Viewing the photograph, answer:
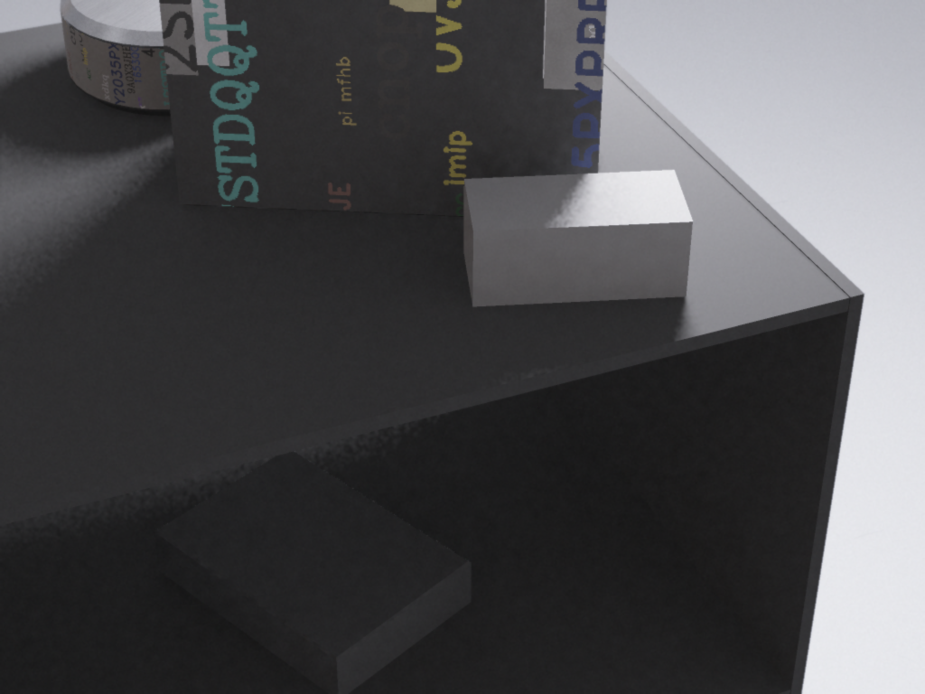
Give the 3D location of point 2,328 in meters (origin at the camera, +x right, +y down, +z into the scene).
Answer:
(-0.145, -0.006, 0.577)

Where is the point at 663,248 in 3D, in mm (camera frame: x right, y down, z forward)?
(64, -31, 581)

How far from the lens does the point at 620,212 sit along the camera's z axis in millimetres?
580

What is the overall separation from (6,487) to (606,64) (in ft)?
1.047

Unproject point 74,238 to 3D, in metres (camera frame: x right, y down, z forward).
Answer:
(-0.131, -0.037, 0.621)

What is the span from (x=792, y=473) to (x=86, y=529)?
301 millimetres

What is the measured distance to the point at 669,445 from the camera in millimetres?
750

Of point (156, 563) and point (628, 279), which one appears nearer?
point (628, 279)

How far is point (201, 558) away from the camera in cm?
72.2

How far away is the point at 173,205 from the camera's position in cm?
63.8

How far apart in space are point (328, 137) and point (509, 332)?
9.8cm

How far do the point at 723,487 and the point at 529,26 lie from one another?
0.216 meters

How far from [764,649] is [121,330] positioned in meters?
0.288

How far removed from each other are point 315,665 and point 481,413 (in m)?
0.182

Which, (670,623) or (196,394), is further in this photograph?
(670,623)

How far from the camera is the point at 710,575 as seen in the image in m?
0.741

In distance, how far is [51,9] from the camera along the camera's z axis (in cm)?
202.8

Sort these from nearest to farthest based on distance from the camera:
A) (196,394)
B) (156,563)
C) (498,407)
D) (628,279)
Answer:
(196,394)
(628,279)
(156,563)
(498,407)

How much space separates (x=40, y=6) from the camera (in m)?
2.033

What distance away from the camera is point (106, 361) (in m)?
0.563

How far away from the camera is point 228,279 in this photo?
1.969ft

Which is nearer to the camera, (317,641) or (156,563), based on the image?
(317,641)

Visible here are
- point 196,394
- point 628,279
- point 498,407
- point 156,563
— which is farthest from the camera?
point 498,407
